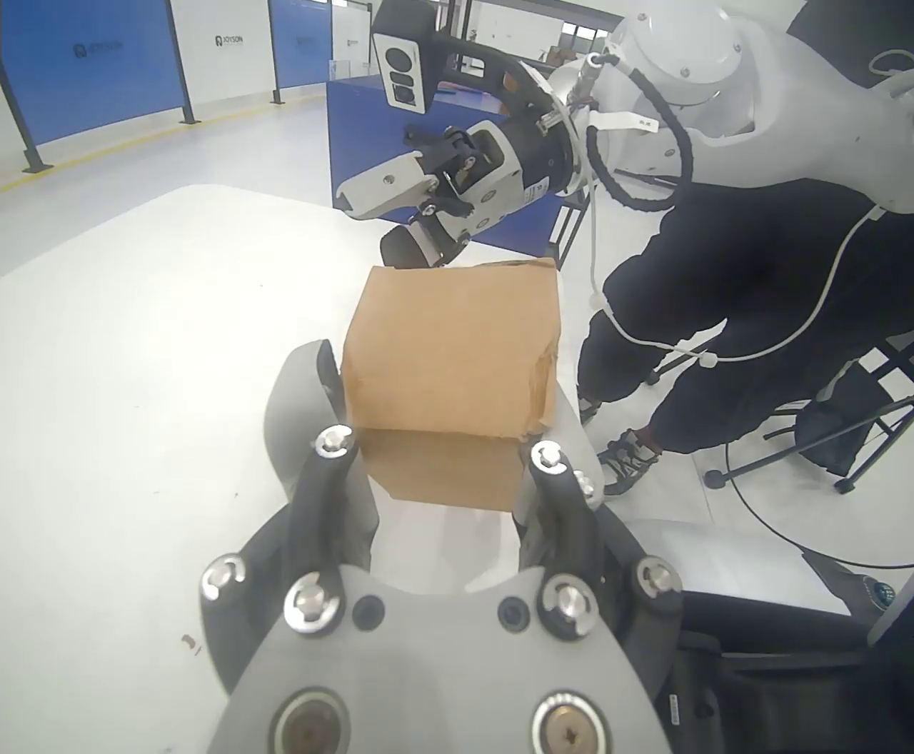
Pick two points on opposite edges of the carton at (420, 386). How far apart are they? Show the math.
Actual size ≈ 6.4 cm
Opposite edges: (343, 386), (558, 386)
Size in the image = 558 − 343 = 215 px
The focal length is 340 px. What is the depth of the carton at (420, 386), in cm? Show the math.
Distance from the camera = focal length × actual size / size in the image = 340 × 6.4 / 215 = 10.1 cm
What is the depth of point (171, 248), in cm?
38.5
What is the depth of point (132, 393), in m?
0.247
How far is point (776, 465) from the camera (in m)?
1.219
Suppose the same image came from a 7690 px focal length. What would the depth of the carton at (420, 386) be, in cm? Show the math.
Distance from the camera = focal length × actual size / size in the image = 7690 × 6.4 / 215 = 228.9 cm
